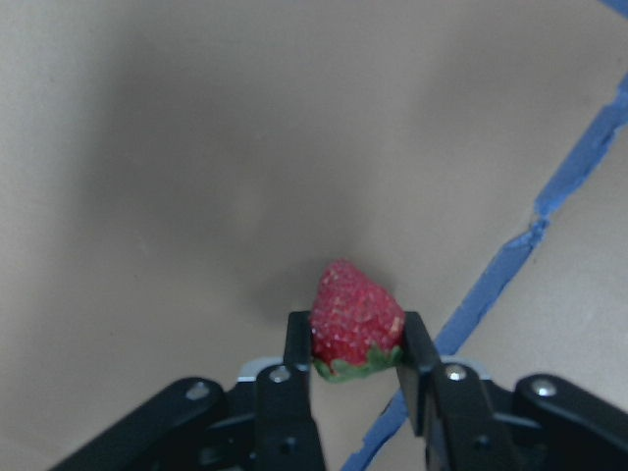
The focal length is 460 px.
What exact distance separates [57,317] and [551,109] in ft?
0.592

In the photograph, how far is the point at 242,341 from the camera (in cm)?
16.7

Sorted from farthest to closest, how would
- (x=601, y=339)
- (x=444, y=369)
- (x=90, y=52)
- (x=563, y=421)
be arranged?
(x=601, y=339) → (x=90, y=52) → (x=444, y=369) → (x=563, y=421)

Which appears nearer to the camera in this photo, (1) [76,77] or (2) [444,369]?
(2) [444,369]

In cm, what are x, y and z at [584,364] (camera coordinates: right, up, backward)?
(9.5, -4.7, -16.5)

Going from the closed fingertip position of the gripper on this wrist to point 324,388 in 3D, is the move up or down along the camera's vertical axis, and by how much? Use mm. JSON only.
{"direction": "down", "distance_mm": 20}

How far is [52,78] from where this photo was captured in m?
0.139

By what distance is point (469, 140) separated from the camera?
139 mm

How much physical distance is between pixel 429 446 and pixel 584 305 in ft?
0.260

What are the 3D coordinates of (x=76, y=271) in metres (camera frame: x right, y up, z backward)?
(-0.086, -0.013, -0.160)

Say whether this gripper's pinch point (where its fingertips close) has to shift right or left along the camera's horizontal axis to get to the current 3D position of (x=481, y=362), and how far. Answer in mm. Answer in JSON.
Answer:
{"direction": "right", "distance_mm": 46}

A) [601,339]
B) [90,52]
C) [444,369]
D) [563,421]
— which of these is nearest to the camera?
[563,421]

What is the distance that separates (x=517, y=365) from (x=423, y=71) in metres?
0.109

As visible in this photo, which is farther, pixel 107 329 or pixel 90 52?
pixel 107 329

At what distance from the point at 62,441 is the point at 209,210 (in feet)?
0.399

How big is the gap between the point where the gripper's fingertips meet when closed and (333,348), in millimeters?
27

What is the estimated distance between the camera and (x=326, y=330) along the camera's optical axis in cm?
13.6

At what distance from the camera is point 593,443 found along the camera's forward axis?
0.288 feet

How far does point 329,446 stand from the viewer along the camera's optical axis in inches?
7.17

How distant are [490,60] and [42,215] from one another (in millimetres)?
150

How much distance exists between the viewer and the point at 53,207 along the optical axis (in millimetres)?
153

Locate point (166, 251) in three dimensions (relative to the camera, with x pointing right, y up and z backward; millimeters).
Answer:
(-53, -6, -156)

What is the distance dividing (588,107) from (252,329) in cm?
12.9

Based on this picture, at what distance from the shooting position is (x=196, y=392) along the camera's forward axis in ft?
0.346

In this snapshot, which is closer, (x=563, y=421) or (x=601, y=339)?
(x=563, y=421)

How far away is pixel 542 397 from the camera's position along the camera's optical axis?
0.331 ft

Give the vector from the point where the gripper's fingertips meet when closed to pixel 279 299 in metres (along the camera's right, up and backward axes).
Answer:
(-0.026, 0.015, -0.001)
